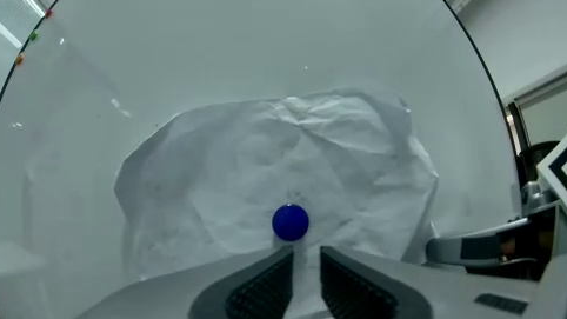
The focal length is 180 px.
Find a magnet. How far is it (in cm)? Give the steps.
Location: (292, 224)
Edge pixels: (272, 223), (308, 223)
Size in the image = 308 − 272 = 36 px
Physical size ≈ 2.9 cm
Distance from the camera = focal length × physical size / size in the image = 180 × 2.9 / 36 = 14.5 cm
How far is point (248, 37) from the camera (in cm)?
17.2
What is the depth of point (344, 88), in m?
0.184
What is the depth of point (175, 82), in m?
0.143
